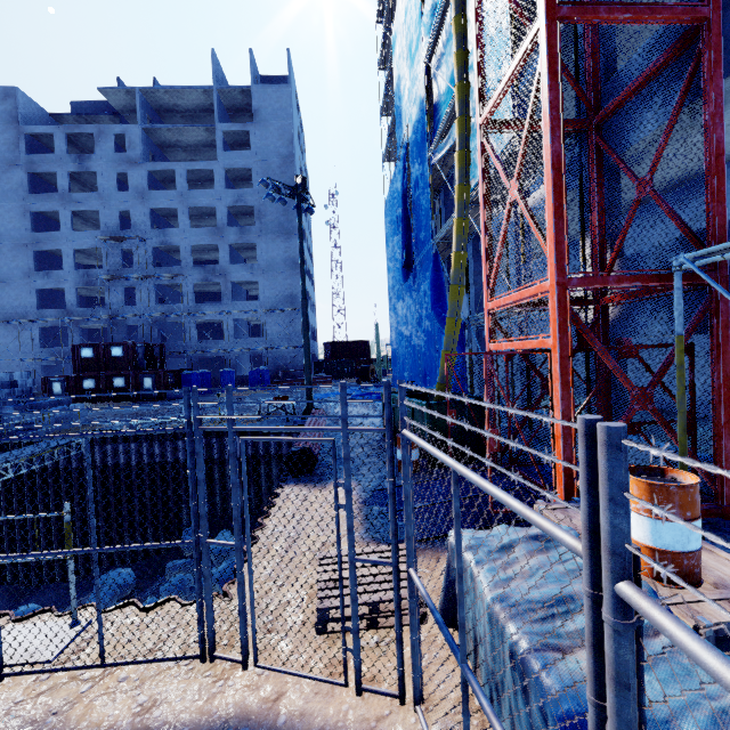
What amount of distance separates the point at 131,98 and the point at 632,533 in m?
55.1

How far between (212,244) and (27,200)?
19.1 metres

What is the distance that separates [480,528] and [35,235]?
5100 centimetres

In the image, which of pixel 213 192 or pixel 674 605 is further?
pixel 213 192

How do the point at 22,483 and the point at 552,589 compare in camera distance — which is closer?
the point at 552,589

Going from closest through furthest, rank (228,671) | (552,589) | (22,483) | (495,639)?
(495,639) < (552,589) < (228,671) < (22,483)

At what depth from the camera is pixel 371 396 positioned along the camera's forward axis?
78.1ft

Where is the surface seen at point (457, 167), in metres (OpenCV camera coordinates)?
(2.79, -5.94, 10.96)

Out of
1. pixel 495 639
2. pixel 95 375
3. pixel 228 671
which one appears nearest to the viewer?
pixel 495 639

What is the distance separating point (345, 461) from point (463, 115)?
11686 mm

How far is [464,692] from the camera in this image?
202 centimetres

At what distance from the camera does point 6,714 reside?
3.17 meters

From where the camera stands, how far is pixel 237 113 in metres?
43.0

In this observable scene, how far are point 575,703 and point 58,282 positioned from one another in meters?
50.3

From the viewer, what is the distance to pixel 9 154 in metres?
37.7

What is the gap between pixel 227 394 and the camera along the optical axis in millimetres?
3426

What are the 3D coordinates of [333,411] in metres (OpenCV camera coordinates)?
(-1.73, 2.55, 20.14)

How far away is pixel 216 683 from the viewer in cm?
337

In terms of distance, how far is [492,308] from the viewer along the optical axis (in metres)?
7.91

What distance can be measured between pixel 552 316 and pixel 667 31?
20.1ft

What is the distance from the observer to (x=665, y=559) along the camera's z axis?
10.4 feet

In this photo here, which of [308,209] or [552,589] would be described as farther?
[308,209]

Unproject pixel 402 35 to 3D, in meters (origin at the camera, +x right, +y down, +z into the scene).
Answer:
(2.12, -18.85, 20.91)
